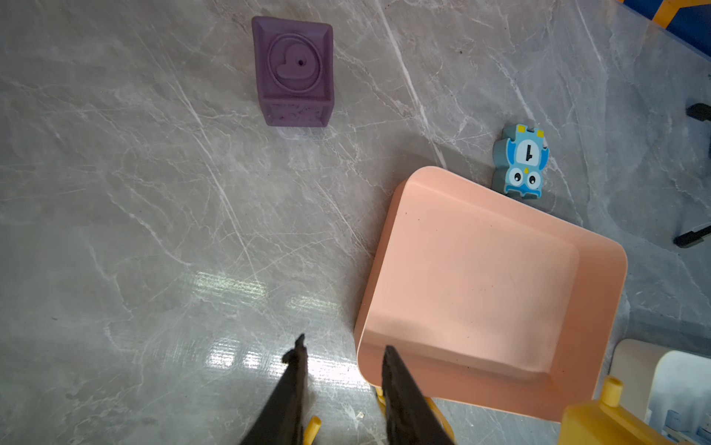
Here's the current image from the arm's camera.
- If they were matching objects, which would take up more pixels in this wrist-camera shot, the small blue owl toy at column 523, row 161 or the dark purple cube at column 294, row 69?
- the dark purple cube
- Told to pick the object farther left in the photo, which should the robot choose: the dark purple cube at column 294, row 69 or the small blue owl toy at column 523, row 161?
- the dark purple cube
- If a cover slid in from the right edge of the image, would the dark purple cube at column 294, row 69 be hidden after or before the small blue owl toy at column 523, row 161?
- after
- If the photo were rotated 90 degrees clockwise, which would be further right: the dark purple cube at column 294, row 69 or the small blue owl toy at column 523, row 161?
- the dark purple cube
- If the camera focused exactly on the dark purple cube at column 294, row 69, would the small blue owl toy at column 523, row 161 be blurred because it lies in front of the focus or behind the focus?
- behind the focus
